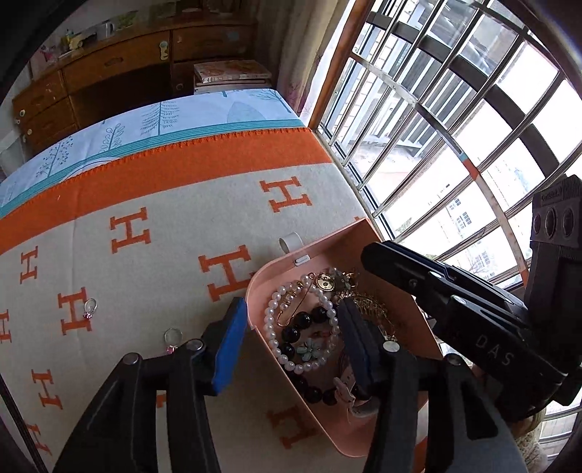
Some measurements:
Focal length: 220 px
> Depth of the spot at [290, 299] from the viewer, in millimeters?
Around 187 millimeters
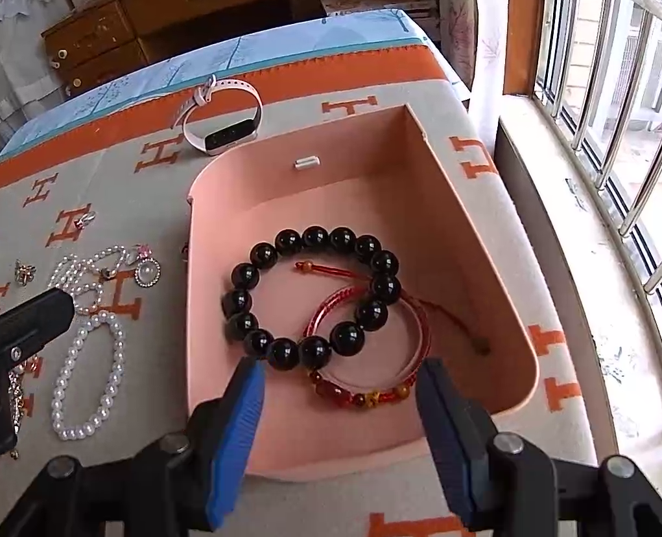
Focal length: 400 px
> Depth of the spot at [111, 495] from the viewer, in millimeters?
Around 64 millimeters
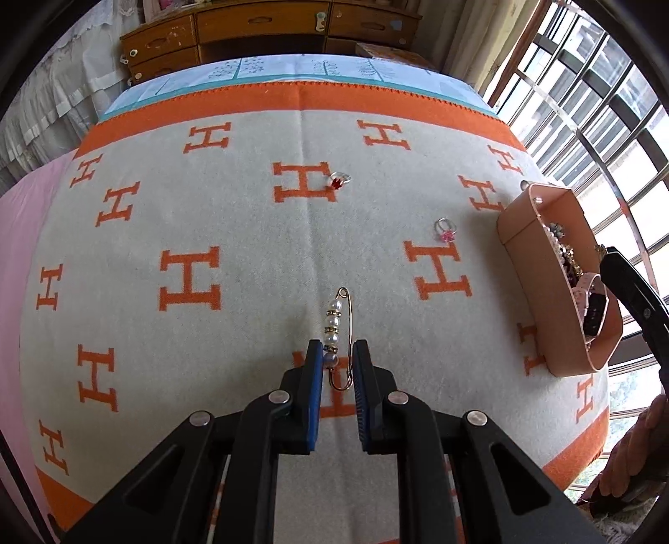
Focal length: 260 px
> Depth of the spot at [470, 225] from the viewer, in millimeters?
Around 194 millimeters
